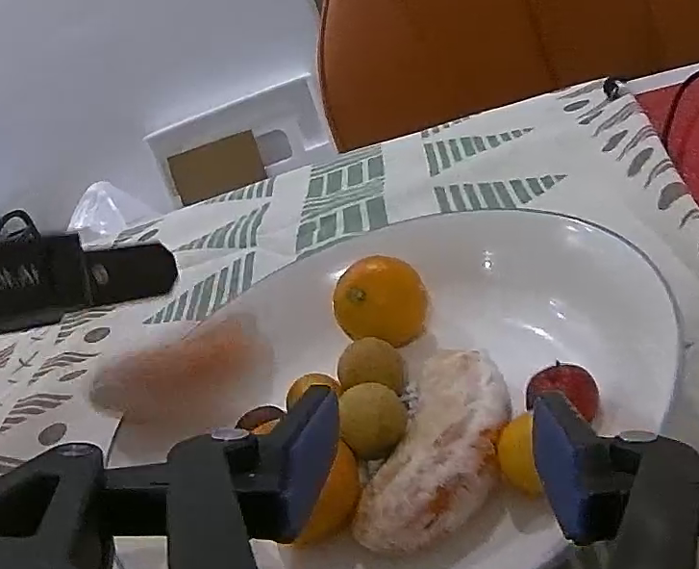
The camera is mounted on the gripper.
Depth order question: does the spot at (209, 174) come after the spot at (611, 499) going away from the camera? Write 1 for yes and 0 for no.
1

Which object, the spot at (478, 305) or the spot at (300, 14), has more distance to the camera?
The spot at (300, 14).

Of the spot at (159, 122) and the spot at (649, 300), which has the smaller depth?
The spot at (649, 300).

